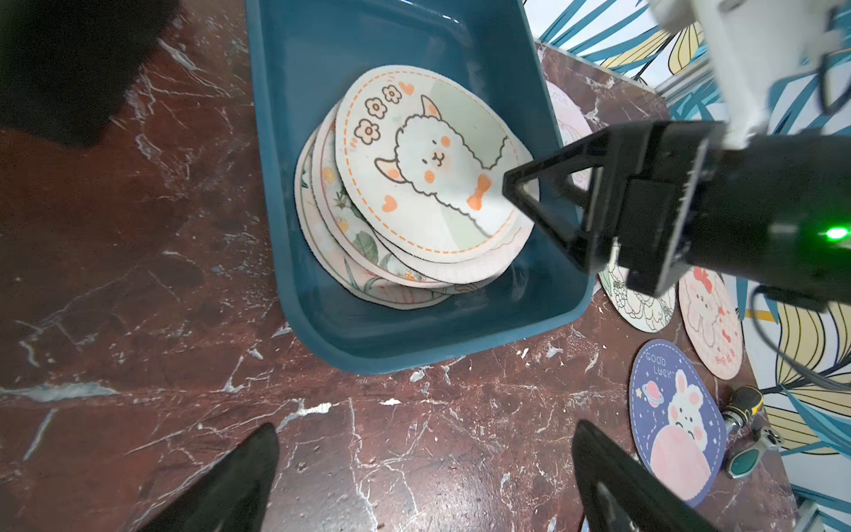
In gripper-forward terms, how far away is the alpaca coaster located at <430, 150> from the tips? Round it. About 22 cm.
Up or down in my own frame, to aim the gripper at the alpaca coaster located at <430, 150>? Up.
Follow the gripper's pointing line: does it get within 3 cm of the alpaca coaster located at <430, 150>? No.
